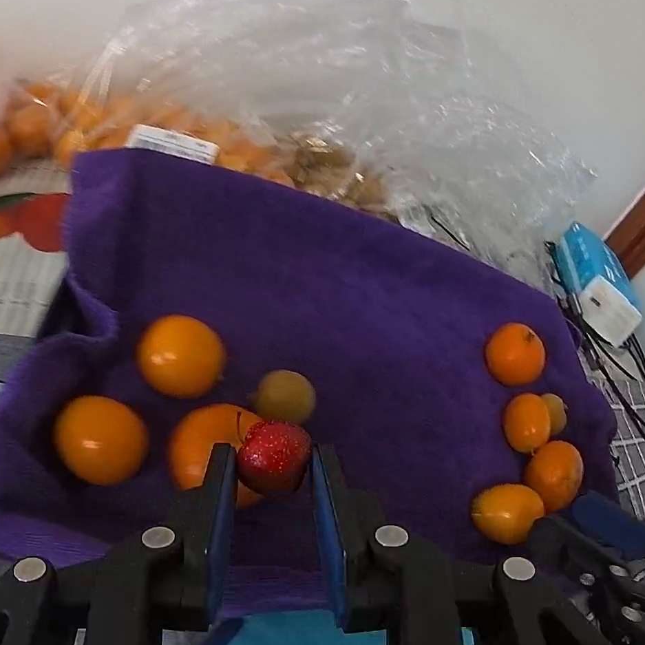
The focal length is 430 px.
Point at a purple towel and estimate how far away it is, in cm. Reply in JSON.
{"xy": [349, 298], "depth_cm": 24.6}
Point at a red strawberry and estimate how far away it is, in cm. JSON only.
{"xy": [275, 458], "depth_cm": 11.0}
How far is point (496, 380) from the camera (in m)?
0.252
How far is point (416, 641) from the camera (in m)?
0.050
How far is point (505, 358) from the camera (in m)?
0.239
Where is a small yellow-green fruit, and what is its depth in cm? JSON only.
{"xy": [286, 398], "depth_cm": 17.2}
